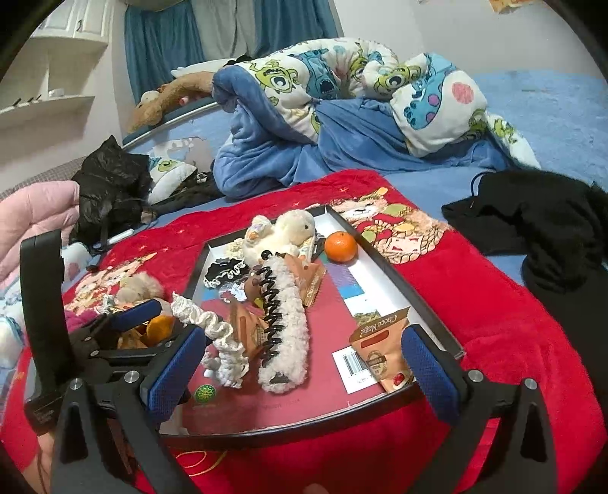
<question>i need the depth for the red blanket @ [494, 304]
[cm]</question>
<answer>15.6 centimeters</answer>
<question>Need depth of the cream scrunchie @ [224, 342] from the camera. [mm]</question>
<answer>136 millimeters</answer>
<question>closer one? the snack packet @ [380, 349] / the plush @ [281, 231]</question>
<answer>the snack packet</answer>
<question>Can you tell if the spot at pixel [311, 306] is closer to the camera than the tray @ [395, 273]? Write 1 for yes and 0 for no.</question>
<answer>0</answer>
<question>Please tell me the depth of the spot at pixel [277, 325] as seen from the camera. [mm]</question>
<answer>170 millimeters</answer>
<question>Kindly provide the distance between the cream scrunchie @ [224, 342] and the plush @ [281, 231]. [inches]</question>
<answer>6.8 inches</answer>
